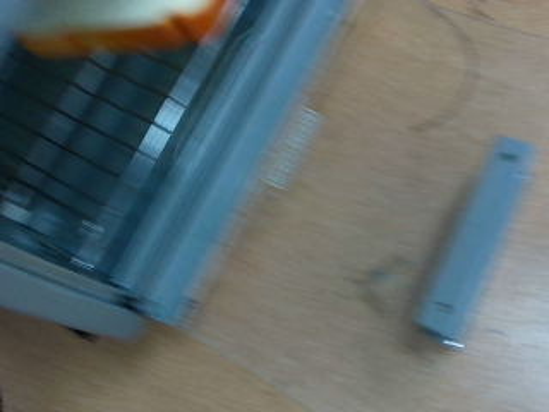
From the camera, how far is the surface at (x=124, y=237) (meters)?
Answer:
0.326 m
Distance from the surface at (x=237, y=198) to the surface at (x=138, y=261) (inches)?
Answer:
3.0 in
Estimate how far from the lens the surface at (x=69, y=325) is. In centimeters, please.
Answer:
28.1 cm
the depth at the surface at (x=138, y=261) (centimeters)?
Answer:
33.1 cm
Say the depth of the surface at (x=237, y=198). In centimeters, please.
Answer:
35.3 cm
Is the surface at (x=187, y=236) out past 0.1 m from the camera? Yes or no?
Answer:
yes
